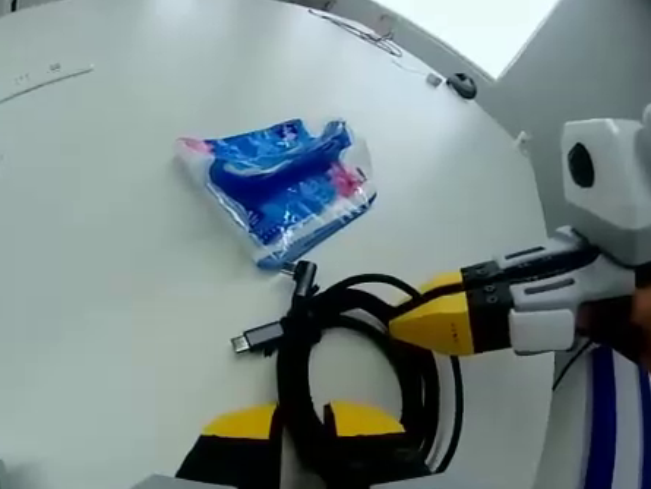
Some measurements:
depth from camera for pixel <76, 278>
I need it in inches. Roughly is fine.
4 inches.
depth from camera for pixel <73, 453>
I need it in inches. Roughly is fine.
3 inches.
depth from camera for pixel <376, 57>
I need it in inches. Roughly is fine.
30 inches.
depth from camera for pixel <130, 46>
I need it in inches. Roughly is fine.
11 inches.
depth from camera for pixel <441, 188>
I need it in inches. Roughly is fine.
14 inches.
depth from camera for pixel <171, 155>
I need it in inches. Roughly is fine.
7 inches.
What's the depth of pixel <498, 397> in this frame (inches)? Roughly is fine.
8 inches.
